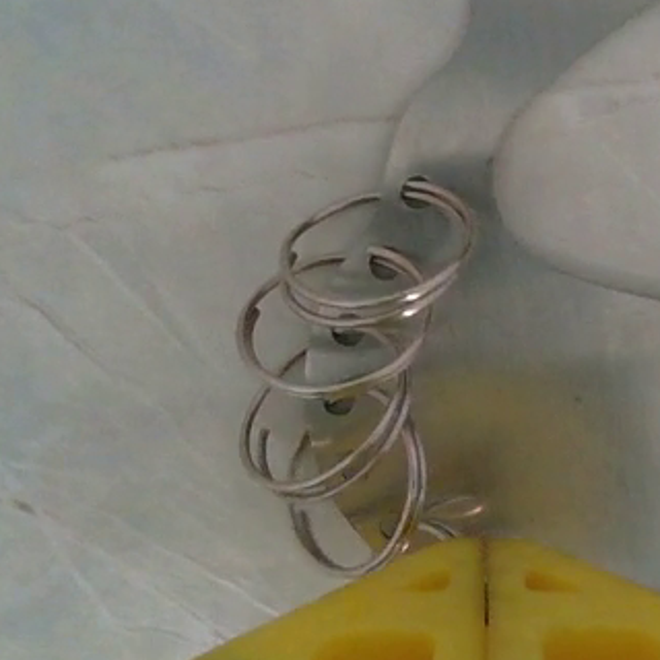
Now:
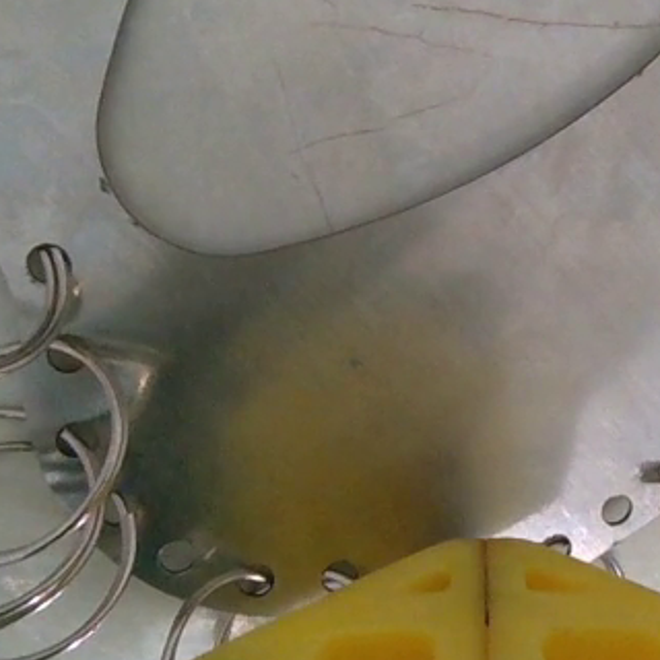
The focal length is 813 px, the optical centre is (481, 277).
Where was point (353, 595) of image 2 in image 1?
on the gripper
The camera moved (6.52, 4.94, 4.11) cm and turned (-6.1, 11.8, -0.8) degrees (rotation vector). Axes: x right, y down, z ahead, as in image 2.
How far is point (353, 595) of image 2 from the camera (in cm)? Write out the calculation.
Match in image 1: it moves with the camera, so can't triangulate
Depth by eye ~ 7.6 cm
